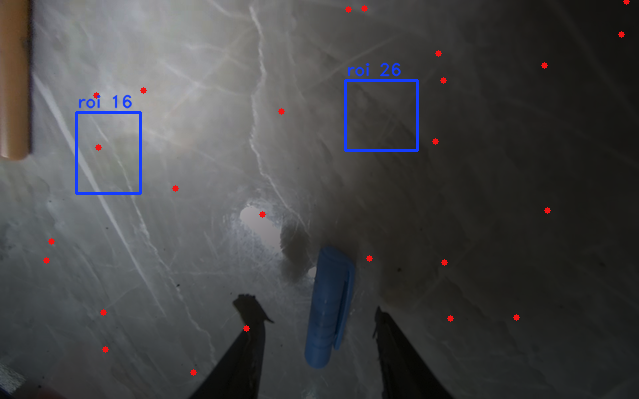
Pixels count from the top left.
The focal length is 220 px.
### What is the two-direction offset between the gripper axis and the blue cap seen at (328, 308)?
Right 0.2 inches, up 0.1 inches

